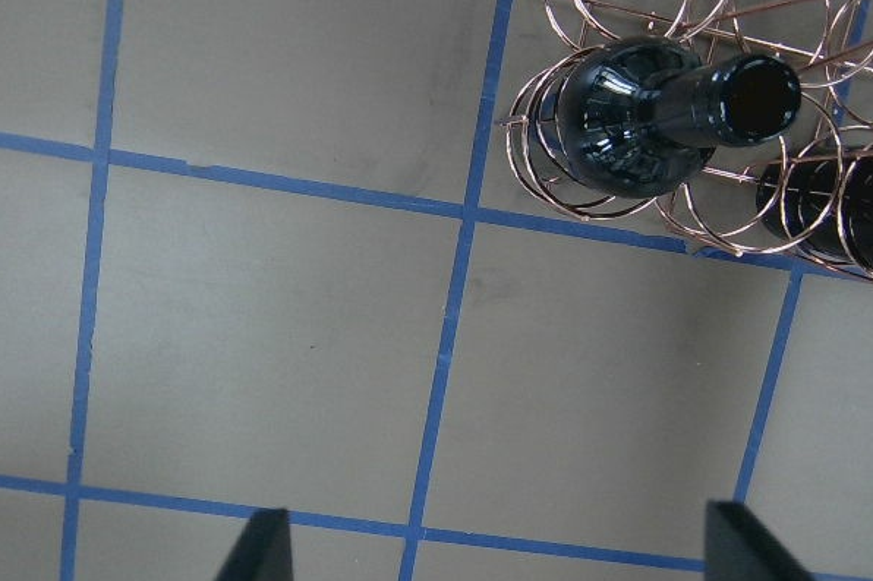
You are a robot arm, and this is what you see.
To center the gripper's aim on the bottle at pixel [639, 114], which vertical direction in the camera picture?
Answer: up
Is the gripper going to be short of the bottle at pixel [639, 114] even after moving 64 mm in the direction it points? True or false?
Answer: true
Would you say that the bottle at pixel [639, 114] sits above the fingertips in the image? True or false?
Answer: true
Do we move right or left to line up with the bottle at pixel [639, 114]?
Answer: right
